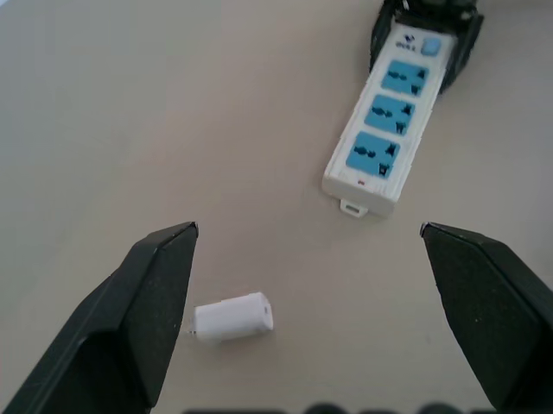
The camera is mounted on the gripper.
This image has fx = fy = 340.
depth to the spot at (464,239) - 8.1 centimeters
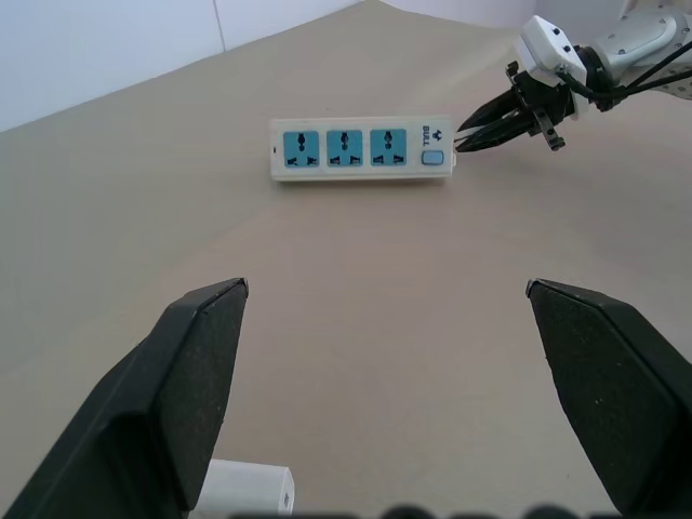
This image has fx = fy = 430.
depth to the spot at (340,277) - 31.8 centimeters
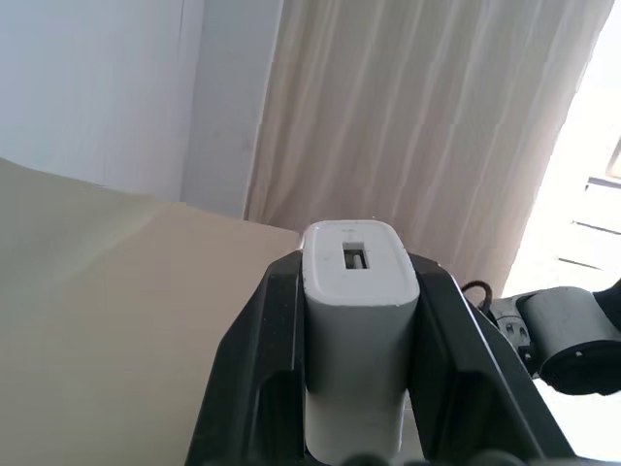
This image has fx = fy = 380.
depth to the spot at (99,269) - 46.9 centimeters
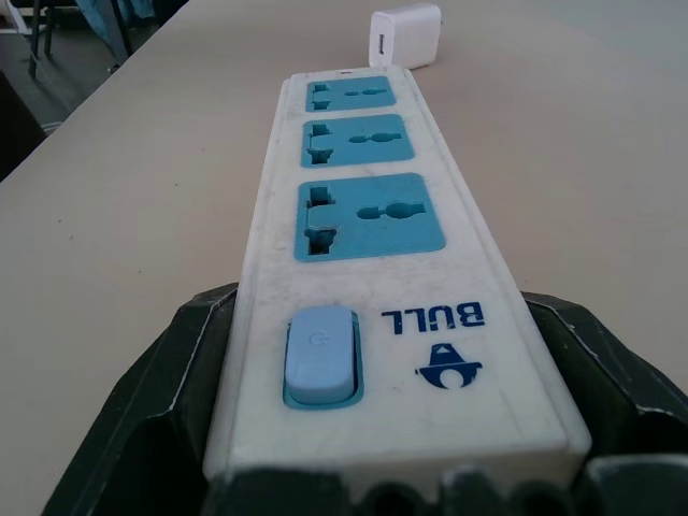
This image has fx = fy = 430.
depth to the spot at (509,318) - 7.3 centimeters
